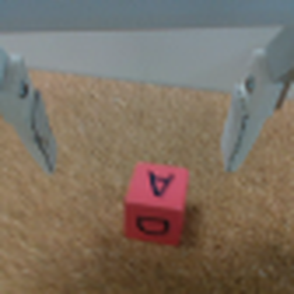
Operator: real length of the pink block (cm)?
Robot: Estimated 4.4 cm.
Operator: So how far away from us is the pink block in this picture (cm)?
Robot: Looks like 20.8 cm.
Operator: Determine the physical width of the pink block. Measure in cm.
Robot: I'd say 3.2 cm.
